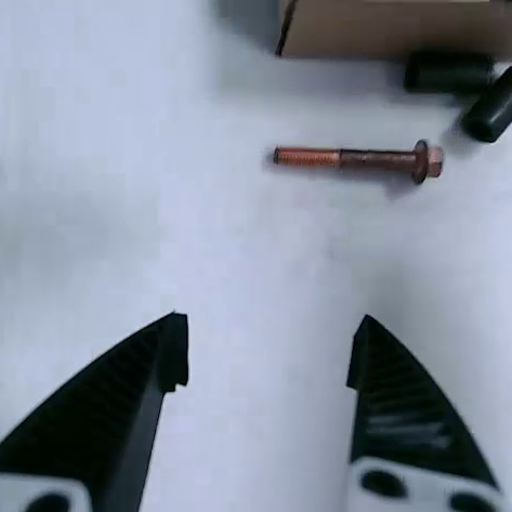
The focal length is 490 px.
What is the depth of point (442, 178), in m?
0.236
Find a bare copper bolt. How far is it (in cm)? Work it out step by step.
Location: (358, 159)
Endpoints: (306, 167), (443, 160)
Apparent span = sqrt((443 - 306)^2 + (167 - 160)^2) = 137 px
Actual span: about 6.0 cm
Depth = focal length * actual span / apparent span = 490 * 6.0 / 137 = 21.5 cm
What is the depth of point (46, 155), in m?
0.238
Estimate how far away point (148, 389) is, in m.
0.105
